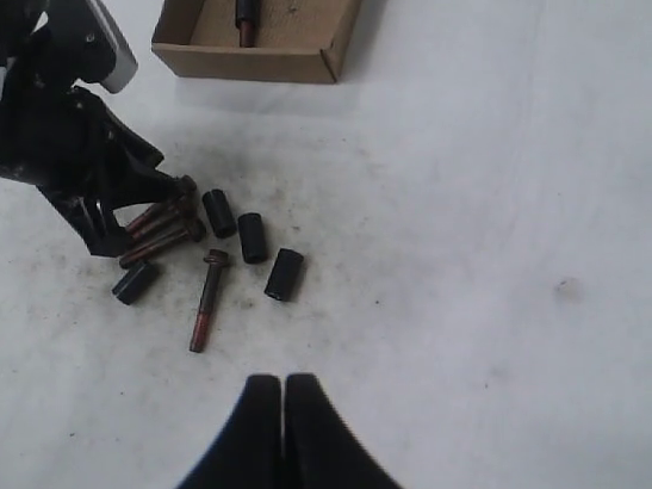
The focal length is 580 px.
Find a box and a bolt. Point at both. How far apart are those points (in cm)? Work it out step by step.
Box: at (306, 29), depth ≈ 47.7 cm
Bolt: at (218, 261), depth ≈ 42.1 cm
Offset across the image ≈ 19.9 cm
Depth offset = 47.7 - 42.1 = 5.6 cm
Straight-line distance = sqrt(offset across the image^2 + depth offset^2) = sqrt(19.9^2 + 5.6^2) = 20.7 cm
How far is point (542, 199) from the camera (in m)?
0.370
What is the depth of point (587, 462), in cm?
31.4
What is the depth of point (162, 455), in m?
0.399
